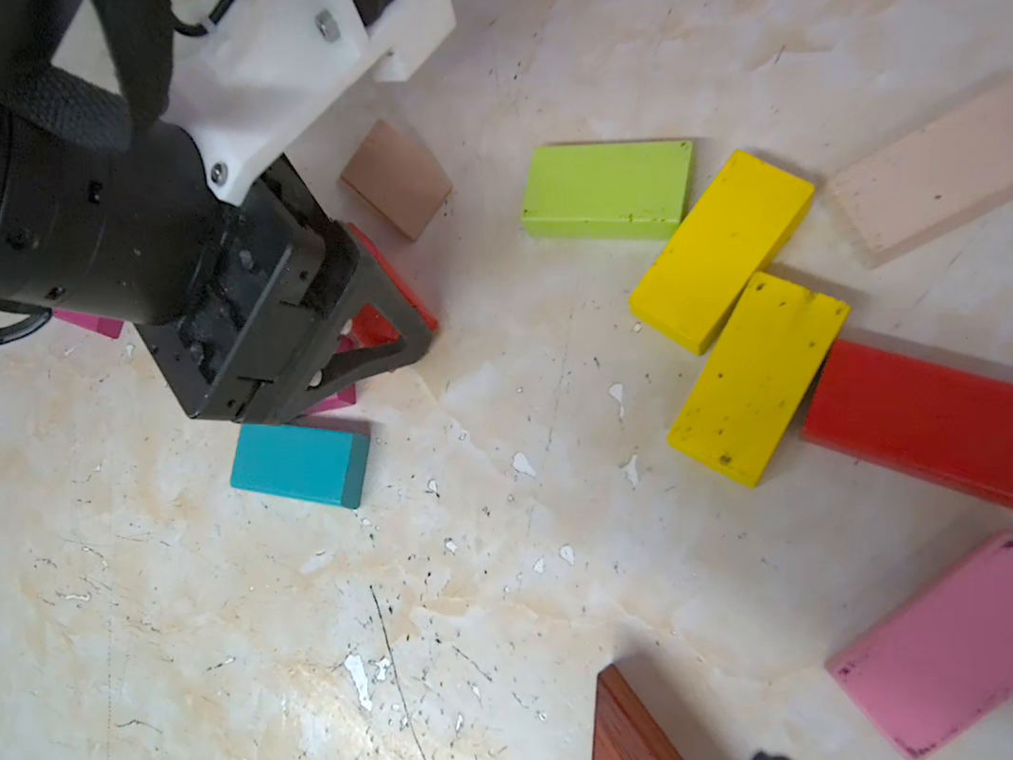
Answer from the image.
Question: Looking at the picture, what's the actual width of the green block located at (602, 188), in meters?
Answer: 0.034

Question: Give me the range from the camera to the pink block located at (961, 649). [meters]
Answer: 0.173

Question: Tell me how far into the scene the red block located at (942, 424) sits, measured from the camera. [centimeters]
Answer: 18.4

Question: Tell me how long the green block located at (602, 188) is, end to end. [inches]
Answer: 2.4

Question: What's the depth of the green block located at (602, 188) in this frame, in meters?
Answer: 0.240

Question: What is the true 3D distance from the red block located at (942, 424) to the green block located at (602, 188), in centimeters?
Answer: 13.1

